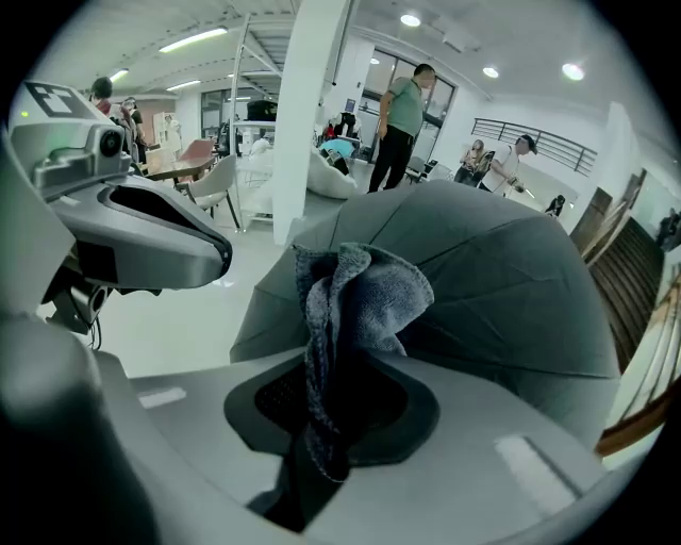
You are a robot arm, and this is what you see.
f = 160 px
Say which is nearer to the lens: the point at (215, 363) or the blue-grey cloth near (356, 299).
blue-grey cloth near (356, 299)
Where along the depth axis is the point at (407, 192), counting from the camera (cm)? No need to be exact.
23
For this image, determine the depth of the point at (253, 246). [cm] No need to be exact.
144
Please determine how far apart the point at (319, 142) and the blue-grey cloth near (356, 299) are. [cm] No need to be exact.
620
